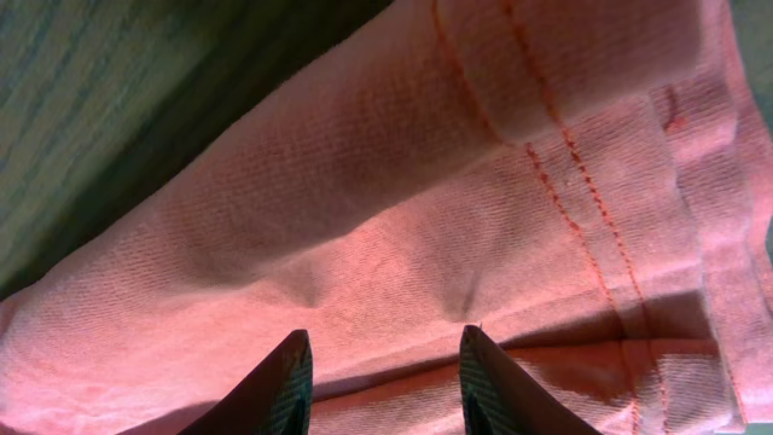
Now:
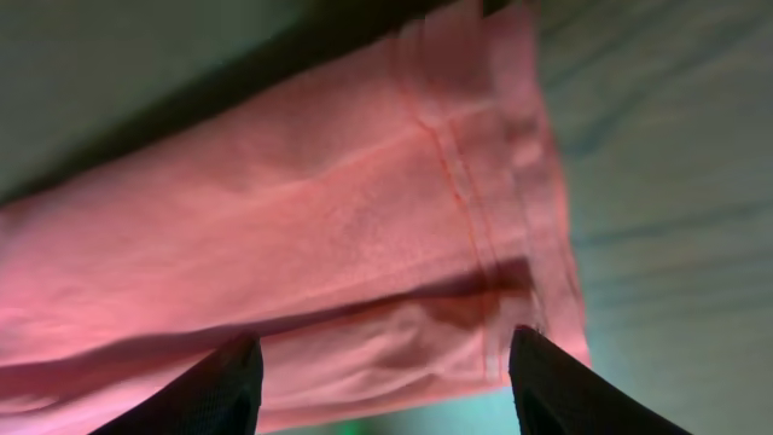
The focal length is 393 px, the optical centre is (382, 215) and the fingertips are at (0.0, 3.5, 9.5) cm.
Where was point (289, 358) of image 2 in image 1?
[359, 430]
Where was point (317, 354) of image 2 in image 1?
[395, 424]
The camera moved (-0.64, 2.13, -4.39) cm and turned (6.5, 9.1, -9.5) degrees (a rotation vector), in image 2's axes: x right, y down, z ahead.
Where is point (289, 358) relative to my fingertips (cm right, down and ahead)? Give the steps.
Same point in image 1: (359, 430)
Lens distortion: small
Corrected for the turn = (359, 430) rotated by (-6.5, -9.1, 9.5) degrees = (248, 487)
Parallax in y = 487 − 358 = 129 px
Pixels from centre = 487 − 215 = 272 px
Depth = (focal length × move down − pixels from centre × move ahead) / parallax = (393 × 2.13 − 272 × (-4.39)) / 129 = (837.09 − (-1194.08)) / 129 = 2031.17 / 129 = 15.7 cm
Right of the camera = (x − centre x) × depth / focal length = (289 − 382) × 15.7 / 393 = -3.7 cm
Down from the camera = (y − centre y) × depth / focal length = (358 − 215) × 15.7 / 393 = 5.7 cm
Offset = (right, down, depth) − fingertips = (-3.7, 5.7, 15.7) − (0.0, 3.5, 9.5) = (-3.7, 2.2, 6.2) cm
Would the fingertips close on that exact spot? no
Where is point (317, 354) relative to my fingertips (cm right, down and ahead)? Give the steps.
Same point in image 1: (395, 424)
Lens distortion: small
Corrected for the turn = (395, 424) rotated by (-6.5, -9.1, 9.5) degrees = (289, 483)
Parallax in y = 483 − 354 = 129 px
Pixels from centre = 483 − 215 = 268 px
Depth = (focal length × move down − pixels from centre × move ahead) / parallax = (393 × 2.13 − 268 × (-4.39)) / 129 = (837.09 − (-1176.52)) / 129 = 2013.61 / 129 = 15.6 cm
Right of the camera = (x − centre x) × depth / focal length = (317 − 382) × 15.6 / 393 = -2.6 cm
Down from the camera = (y − centre y) × depth / focal length = (354 − 215) × 15.6 / 393 = 5.5 cm
Offset = (right, down, depth) − fingertips = (-2.6, 5.5, 15.6) − (0.0, 3.5, 9.5) = (-2.6, 2.0, 6.1) cm
Would the fingertips close on that exact spot? no
